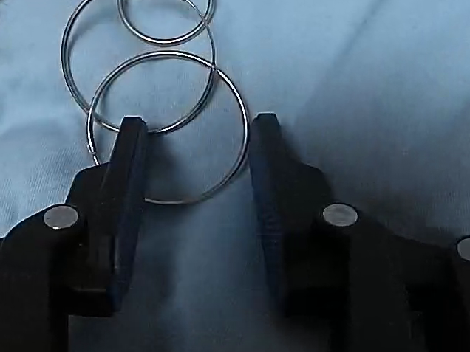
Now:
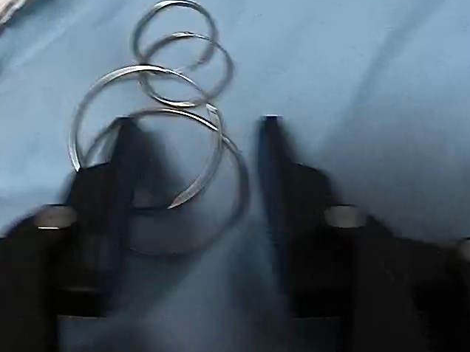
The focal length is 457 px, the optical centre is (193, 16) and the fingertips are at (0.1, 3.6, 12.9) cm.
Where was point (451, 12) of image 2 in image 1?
out of view
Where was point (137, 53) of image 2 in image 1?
out of view
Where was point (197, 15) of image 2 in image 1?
out of view
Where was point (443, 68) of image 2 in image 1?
[434, 13]
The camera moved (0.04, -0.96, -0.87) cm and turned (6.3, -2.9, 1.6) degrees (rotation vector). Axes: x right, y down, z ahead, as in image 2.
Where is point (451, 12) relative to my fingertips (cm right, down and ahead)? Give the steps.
In image 1: out of view, so can't triangulate
Depth by eye ~ 12.0 cm
Right of the camera ~ 7.7 cm
Down from the camera ~ -0.1 cm
Offset = (right, down, depth) - fingertips = (7.7, -0.1, 12.0) - (0.1, 3.6, 12.9) = (7.6, -3.7, -0.9) cm
Between the fingers? no
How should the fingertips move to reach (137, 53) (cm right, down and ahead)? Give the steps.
In image 1: out of view, so can't triangulate
Depth by eye ~ 14.5 cm
Right of the camera = (x - centre x) * depth / focal length = (137 - 193) * 14.5 / 457 = -1.8 cm
Down from the camera = (y - centre y) * depth / focal length = (53 - 16) * 14.5 / 457 = 1.2 cm
Offset = (right, down, depth) - fingertips = (-1.8, 1.2, 14.5) - (0.1, 3.6, 12.9) = (-1.9, -2.4, 1.6) cm
Between the fingers? no
